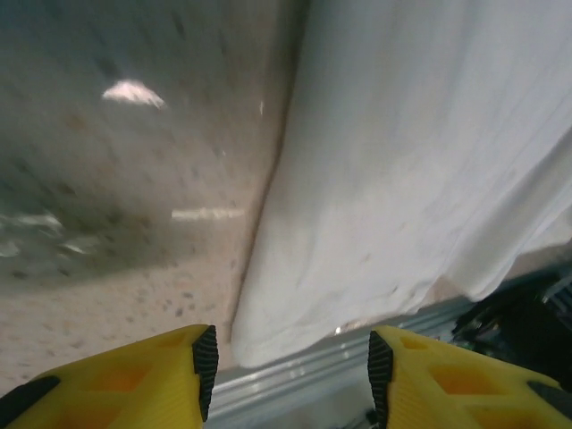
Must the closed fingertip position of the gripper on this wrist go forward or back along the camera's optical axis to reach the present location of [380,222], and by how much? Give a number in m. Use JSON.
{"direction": "forward", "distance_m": 0.042}

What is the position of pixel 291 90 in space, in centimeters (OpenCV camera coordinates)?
(0.1, -2.7, 7.5)

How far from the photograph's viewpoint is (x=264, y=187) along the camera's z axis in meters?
0.09

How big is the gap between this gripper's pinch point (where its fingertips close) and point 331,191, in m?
0.05

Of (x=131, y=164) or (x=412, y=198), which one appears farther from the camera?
(x=412, y=198)

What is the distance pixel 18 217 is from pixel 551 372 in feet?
1.64

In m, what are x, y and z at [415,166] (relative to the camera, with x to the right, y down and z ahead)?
(0.044, -0.016, 0.119)

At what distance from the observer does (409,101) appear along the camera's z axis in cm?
9.4

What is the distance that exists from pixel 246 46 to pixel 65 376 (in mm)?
69

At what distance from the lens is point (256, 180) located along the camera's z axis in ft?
0.30

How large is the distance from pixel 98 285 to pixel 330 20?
86mm

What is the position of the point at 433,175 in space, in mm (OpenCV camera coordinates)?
(55, -14, 129)

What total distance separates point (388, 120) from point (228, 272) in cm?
6.9

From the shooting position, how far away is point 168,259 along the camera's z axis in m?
0.10

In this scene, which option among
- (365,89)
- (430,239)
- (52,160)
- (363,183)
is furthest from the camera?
(430,239)

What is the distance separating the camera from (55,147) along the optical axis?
6.2 centimetres

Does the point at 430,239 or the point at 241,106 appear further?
the point at 430,239

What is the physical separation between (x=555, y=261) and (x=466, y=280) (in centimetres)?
27.5

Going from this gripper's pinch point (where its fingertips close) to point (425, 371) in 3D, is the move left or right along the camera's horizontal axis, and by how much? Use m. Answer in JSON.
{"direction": "right", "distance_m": 0.025}

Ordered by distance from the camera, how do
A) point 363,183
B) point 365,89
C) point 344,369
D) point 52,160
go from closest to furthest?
point 52,160
point 365,89
point 363,183
point 344,369

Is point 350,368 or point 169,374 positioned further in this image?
point 350,368

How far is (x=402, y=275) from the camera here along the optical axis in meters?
0.18

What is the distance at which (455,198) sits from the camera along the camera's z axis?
15.1 cm

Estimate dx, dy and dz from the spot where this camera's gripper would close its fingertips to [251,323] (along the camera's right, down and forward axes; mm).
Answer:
(-16, 11, 51)

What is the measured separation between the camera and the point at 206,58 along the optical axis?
62 mm

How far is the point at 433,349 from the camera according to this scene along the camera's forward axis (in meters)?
0.07

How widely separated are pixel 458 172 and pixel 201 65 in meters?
0.11
